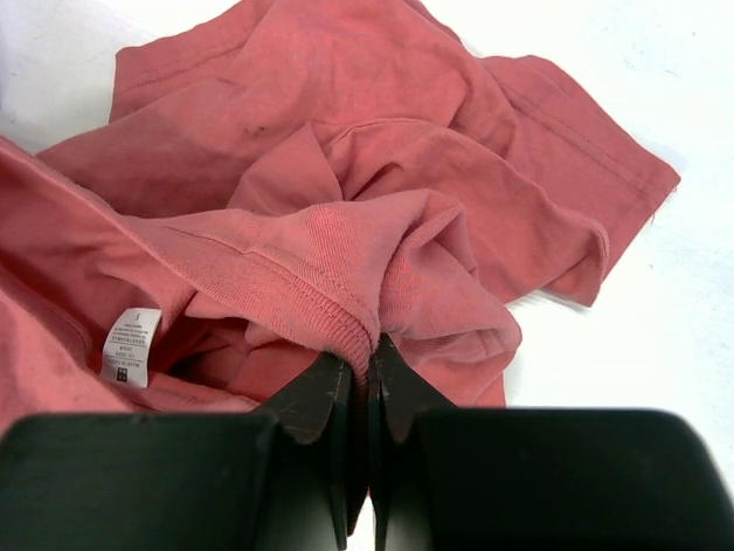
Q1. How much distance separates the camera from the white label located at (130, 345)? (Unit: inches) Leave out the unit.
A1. 7.2

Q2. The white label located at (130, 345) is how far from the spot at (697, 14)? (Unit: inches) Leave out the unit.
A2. 13.2

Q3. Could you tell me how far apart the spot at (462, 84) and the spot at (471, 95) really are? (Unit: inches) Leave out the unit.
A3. 0.3

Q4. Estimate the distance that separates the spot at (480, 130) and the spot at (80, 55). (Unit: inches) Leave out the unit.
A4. 9.1

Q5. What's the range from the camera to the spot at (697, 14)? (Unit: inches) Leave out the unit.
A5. 10.0

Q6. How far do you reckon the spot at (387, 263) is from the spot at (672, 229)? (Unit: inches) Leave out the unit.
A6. 8.3

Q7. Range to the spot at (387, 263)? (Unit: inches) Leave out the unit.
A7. 5.7

